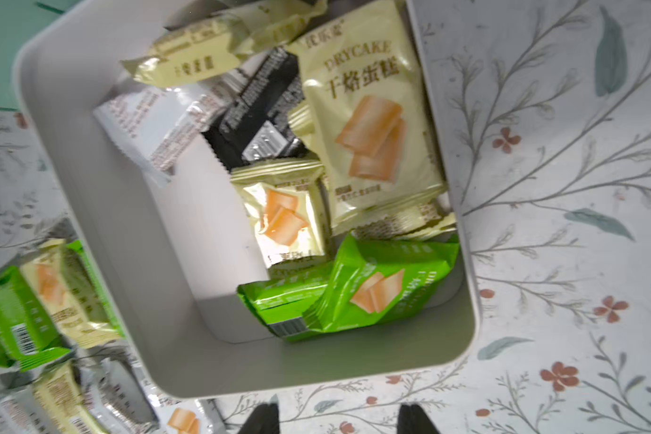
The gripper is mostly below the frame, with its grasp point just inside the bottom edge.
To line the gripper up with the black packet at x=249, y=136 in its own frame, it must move 2.3in up.
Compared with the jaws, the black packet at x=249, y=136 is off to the left.
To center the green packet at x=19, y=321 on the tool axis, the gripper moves 10.7in to the left and 3.5in down.
